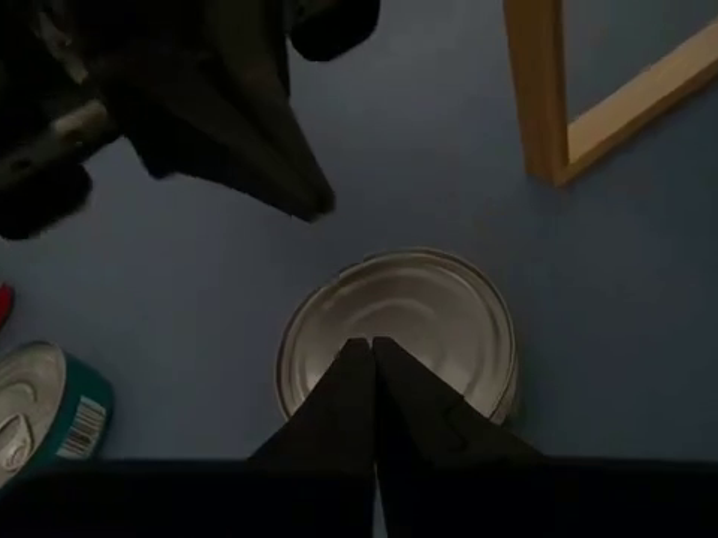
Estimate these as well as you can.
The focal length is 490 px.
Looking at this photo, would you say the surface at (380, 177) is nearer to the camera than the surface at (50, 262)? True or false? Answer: true
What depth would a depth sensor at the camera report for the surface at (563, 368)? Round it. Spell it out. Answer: eighteen centimetres
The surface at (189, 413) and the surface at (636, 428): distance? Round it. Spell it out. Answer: eighteen centimetres
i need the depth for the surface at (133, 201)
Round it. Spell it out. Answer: thirty-seven centimetres
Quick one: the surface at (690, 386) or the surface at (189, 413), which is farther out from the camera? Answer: the surface at (189, 413)
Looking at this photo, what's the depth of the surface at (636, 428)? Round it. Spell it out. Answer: sixteen centimetres
